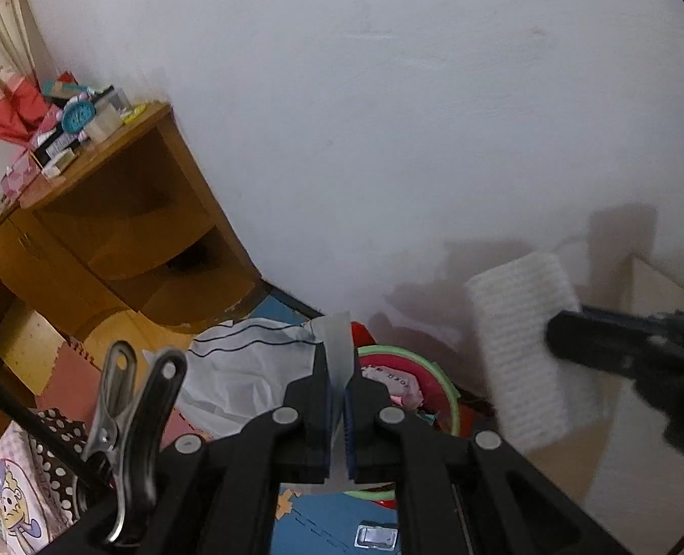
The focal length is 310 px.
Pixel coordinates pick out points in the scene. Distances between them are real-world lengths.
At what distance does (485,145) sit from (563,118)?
76 mm

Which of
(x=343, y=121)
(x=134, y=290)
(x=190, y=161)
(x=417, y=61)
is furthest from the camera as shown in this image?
(x=134, y=290)

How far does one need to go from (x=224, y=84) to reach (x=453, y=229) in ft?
1.212

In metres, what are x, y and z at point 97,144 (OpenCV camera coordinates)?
(-0.610, -0.333, 0.539)

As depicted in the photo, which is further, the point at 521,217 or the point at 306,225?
the point at 306,225

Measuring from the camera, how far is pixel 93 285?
109.7 cm

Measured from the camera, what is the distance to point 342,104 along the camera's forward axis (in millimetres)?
280

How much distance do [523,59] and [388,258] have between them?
33.9cm

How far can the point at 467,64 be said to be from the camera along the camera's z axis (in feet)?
0.563

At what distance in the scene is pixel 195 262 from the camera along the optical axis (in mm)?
1223

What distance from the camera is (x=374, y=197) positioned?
0.370 meters

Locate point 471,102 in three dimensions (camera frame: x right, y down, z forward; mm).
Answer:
(102, -134, 196)

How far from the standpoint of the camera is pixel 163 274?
1163mm

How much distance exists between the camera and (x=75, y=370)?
3.717ft

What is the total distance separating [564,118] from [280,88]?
0.300 meters

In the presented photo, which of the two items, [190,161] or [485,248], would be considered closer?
[485,248]

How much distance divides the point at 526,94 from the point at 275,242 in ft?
2.091

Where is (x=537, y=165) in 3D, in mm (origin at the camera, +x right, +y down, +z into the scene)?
(156, -88, 198)

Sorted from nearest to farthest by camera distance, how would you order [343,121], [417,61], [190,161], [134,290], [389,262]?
[417,61] → [343,121] → [389,262] → [190,161] → [134,290]

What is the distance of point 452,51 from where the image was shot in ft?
0.559

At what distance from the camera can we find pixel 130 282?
1.051 meters

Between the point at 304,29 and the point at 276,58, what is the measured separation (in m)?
0.063

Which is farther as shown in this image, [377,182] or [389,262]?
[389,262]
